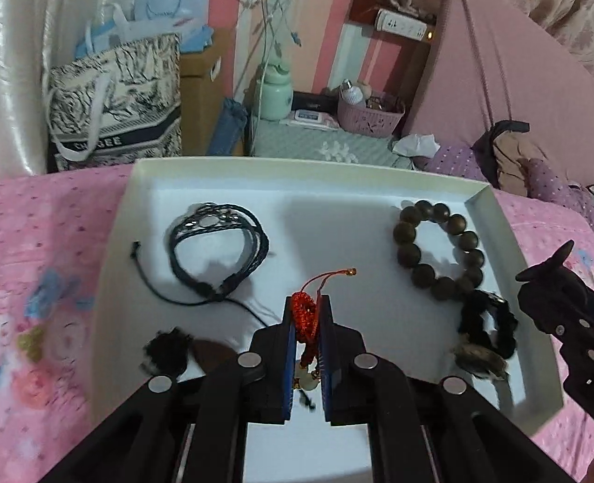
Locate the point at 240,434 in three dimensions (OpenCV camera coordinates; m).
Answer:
(-0.014, 0.045, 0.055)

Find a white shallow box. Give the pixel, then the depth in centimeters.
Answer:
(488,212), 24.5 centimeters

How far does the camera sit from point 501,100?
66.4cm

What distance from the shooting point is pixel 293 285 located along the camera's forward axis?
0.192 m

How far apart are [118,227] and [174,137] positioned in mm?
387

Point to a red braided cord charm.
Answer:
(304, 315)

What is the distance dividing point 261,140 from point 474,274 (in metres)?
0.644

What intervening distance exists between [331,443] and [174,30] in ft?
2.211

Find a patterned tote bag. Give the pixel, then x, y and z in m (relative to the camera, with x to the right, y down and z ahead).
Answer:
(116, 109), at (-0.287, -0.204, 0.355)

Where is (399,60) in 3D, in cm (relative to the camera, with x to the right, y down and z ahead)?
(30.9, -55.0, 71.4)

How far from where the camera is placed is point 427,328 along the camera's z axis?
0.189m

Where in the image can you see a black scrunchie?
(488, 325)

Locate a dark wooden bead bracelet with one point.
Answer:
(442, 249)

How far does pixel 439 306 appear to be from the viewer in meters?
0.200

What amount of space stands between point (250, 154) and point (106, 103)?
0.411 meters

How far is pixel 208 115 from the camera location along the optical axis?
2.033 feet

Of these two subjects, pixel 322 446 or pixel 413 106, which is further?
pixel 413 106

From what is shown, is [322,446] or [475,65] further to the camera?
[475,65]

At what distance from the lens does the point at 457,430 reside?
0.161ft

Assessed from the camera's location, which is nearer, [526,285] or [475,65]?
[526,285]

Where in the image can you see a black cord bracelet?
(218, 244)

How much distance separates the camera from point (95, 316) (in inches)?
4.90

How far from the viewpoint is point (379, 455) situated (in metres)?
0.047
